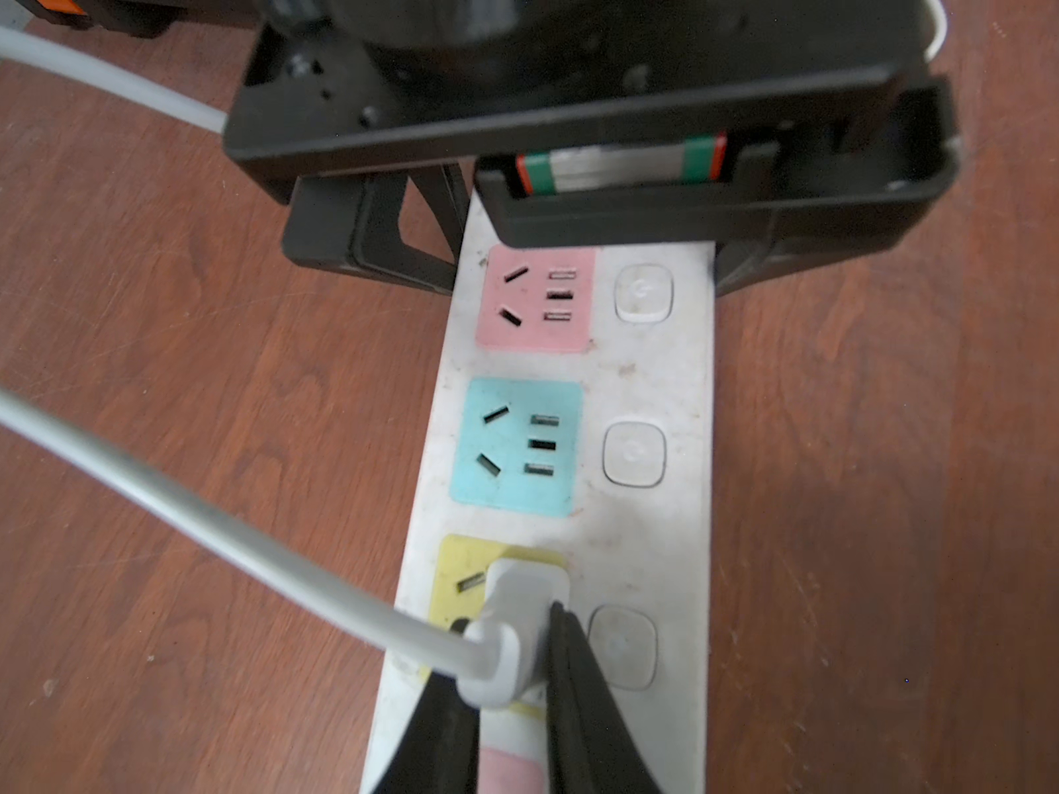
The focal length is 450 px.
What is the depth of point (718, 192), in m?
0.076
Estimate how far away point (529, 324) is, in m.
0.127
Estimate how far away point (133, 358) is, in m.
0.204
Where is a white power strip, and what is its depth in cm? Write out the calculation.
Location: (633, 536)
Opposite edges: (415, 492), (710, 499)
Span in the image = sqrt((710 - 415)**2 + (499 - 492)**2) = 295 px
Physical span ~ 7.5 cm
Depth = focal length * physical span / span in the image = 450 * 7.5 / 295 = 11.4 cm
